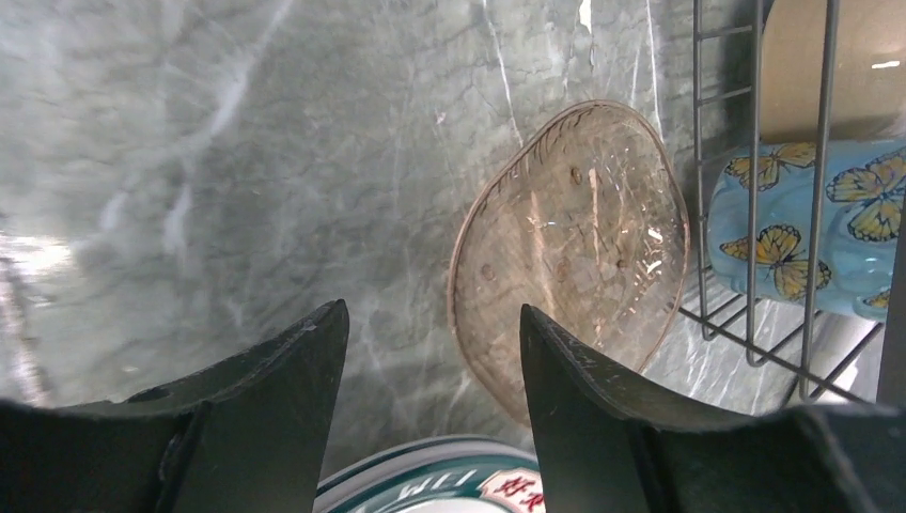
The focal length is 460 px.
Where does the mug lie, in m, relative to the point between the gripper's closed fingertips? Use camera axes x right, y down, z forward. (0.165, -0.041, 0.068)
